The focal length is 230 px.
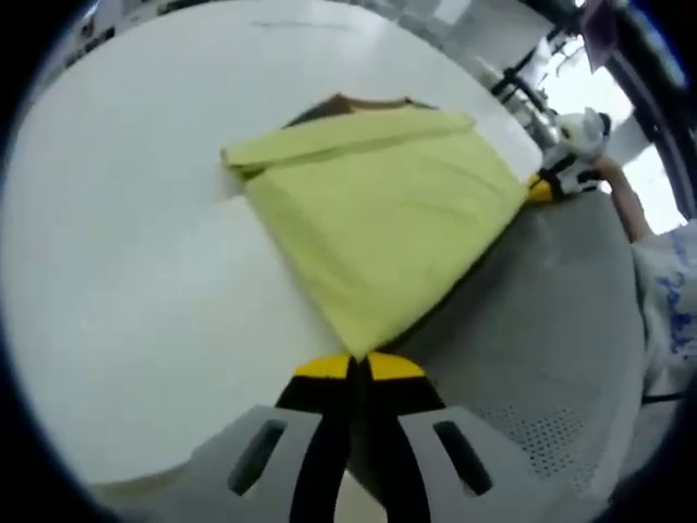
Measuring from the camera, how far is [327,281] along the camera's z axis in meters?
0.14

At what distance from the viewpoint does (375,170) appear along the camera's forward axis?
0.18 m

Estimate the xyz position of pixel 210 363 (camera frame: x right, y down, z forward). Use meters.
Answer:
(-0.081, 0.060, 0.100)

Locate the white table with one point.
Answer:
[131, 240]

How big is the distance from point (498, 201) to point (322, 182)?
21.1cm

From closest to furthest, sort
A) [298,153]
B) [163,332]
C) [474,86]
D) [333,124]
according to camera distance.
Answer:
[163,332] < [298,153] < [333,124] < [474,86]

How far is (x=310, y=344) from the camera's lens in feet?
0.41

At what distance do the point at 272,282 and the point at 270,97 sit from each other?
189 mm

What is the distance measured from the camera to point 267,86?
189 mm

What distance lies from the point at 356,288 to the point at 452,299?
9.0 cm

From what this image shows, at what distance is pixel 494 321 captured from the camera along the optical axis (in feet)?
0.61

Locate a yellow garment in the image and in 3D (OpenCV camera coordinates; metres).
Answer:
(381, 218), at (0.018, -0.027, 0.166)

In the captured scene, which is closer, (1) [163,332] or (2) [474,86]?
(1) [163,332]

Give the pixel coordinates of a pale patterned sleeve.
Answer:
(667, 289)

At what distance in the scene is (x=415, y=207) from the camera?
184 mm

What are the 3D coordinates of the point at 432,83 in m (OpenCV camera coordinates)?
(0.154, -0.349, 0.354)

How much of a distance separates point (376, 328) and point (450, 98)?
448mm

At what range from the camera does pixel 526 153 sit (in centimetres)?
43.4

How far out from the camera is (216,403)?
0.09m

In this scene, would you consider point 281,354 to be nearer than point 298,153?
Yes
